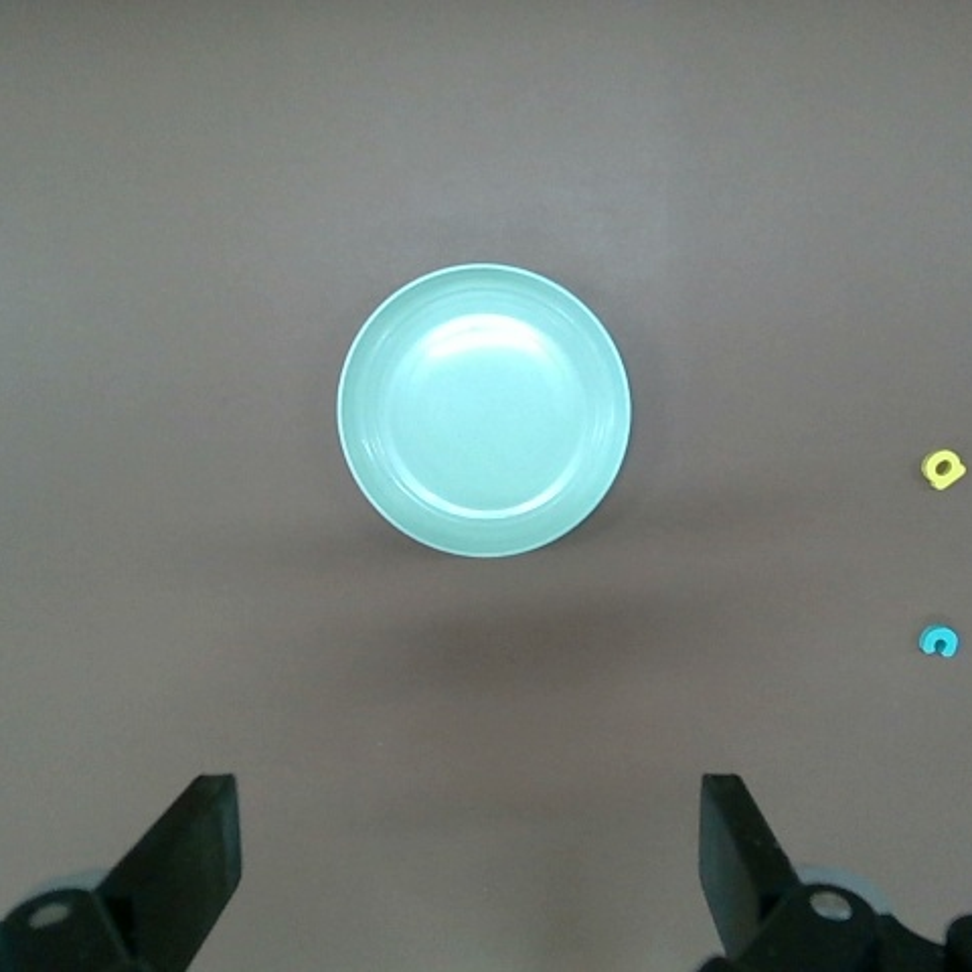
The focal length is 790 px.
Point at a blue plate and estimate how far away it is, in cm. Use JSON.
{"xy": [484, 399], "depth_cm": 54.5}
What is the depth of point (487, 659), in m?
0.58
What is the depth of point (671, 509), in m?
0.56
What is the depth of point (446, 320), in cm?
53.6
